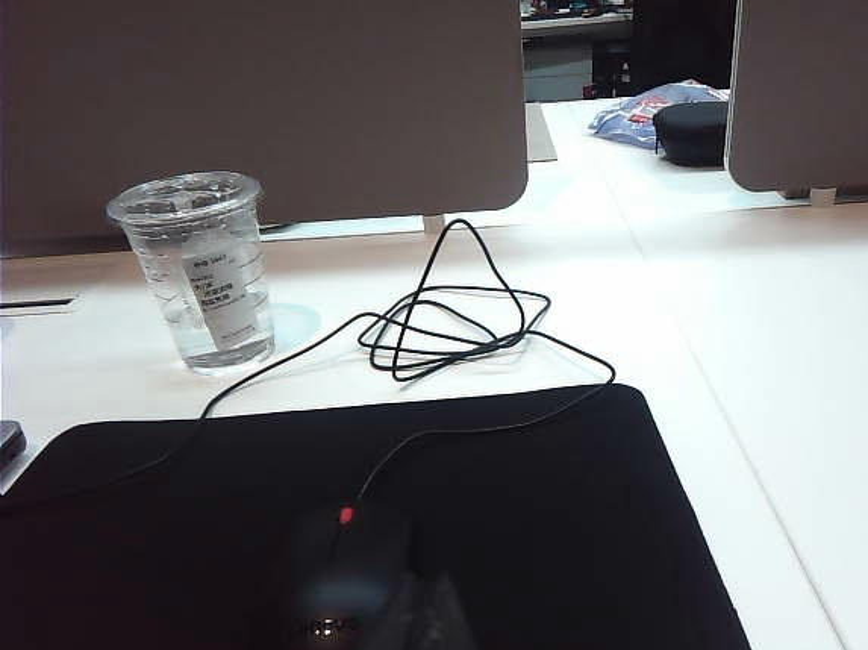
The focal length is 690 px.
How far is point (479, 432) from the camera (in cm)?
39.5
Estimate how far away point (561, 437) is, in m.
0.386
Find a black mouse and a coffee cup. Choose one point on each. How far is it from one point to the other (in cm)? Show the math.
Black mouse: at (341, 581), depth ≈ 26.3 cm
Coffee cup: at (197, 271), depth ≈ 44.3 cm
Offset in the image plane ≈ 18.8 cm
Depth offset = 44.3 - 26.3 = 18.0 cm
Total distance = sqrt(offset in the image plane^2 + depth offset^2) = sqrt(18.8^2 + 18.0^2) = 26.0 cm
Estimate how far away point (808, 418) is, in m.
0.391
